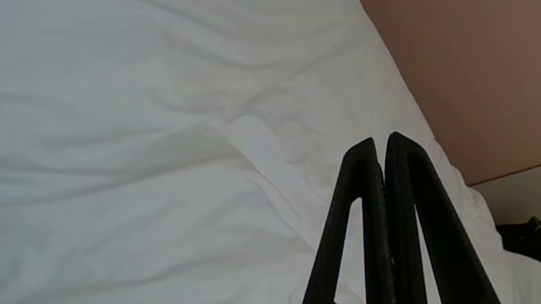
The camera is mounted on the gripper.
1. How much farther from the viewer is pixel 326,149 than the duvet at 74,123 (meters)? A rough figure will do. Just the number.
0.51
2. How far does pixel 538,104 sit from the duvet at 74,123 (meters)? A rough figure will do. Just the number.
2.66
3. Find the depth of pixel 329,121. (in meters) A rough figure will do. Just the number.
1.11
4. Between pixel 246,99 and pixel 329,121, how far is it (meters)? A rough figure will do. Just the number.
0.32
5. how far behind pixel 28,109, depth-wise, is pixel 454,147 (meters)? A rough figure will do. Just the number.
2.39
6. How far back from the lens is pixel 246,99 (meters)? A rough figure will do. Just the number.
0.84
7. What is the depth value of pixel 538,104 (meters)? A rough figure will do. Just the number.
2.60
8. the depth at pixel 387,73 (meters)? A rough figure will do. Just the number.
1.81
